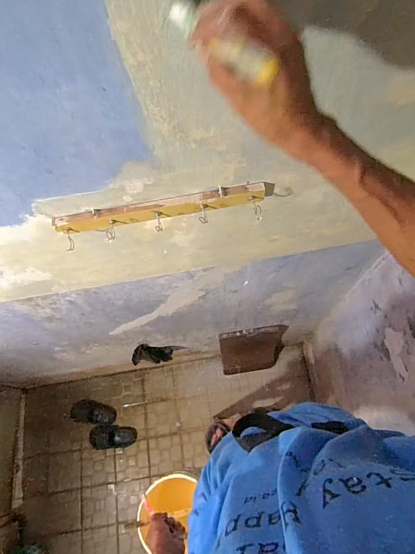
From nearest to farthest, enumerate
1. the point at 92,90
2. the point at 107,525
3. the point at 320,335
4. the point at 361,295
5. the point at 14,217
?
the point at 92,90 < the point at 14,217 < the point at 361,295 < the point at 320,335 < the point at 107,525

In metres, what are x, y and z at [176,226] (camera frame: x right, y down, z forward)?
(-0.067, -0.109, 0.733)

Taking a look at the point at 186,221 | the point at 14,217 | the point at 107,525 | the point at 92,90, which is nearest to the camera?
the point at 92,90

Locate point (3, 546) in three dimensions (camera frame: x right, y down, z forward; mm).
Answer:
(-1141, 1509, 1912)

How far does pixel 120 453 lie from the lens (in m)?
2.080

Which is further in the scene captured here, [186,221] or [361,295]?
[361,295]

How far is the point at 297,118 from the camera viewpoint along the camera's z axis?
0.300 m

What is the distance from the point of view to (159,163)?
0.547 meters

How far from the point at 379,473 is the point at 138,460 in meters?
2.111

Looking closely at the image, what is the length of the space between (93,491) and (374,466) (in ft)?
7.369

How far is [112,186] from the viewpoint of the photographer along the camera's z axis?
57.8 cm

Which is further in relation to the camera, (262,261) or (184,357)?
(184,357)

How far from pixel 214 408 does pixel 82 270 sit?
1.557 m

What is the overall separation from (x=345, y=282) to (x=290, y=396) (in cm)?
105.8

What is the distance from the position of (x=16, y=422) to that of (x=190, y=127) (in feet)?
7.390

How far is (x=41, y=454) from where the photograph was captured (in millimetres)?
2075

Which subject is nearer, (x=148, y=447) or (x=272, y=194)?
(x=272, y=194)

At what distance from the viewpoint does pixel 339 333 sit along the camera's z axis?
4.878 feet

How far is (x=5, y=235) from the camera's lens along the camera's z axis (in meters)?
0.669

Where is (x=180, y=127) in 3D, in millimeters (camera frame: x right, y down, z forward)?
(-38, -213, 487)

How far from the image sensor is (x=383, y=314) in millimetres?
1119

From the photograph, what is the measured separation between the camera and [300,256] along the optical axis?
3.249ft

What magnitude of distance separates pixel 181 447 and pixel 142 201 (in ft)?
6.081
